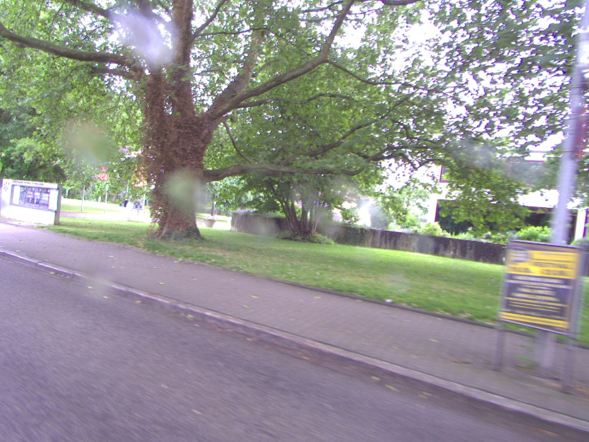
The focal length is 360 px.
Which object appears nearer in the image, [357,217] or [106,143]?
[106,143]

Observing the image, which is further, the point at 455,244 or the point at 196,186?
the point at 455,244

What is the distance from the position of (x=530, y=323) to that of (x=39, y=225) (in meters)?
17.4

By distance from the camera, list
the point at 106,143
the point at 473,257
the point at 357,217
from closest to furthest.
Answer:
the point at 106,143 < the point at 473,257 < the point at 357,217

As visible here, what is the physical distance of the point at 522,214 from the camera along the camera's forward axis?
13.0m

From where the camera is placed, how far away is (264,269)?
922cm

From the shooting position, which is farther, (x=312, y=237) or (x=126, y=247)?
(x=312, y=237)

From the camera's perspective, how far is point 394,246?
998 inches

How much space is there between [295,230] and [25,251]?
18312 mm

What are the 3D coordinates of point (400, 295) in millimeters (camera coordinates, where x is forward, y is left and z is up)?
(7607, -2182, -1498)

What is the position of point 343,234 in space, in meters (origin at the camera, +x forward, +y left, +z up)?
(26.64, -3.53, -0.97)

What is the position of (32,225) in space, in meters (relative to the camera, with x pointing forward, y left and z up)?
(14.50, 10.83, -0.19)

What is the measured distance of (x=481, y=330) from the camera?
20.2 ft

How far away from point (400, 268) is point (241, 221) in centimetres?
1812

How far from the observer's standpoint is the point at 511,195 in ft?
42.3

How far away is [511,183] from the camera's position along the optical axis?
1214 cm

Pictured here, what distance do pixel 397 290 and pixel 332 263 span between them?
4679 mm

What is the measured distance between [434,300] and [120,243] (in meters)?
9.40

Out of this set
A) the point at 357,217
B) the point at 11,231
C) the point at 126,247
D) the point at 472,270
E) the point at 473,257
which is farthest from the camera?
the point at 357,217

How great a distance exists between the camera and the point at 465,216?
18066mm

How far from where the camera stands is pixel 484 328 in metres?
6.32

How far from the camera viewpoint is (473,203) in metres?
18.0

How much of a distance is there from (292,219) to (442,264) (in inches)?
448
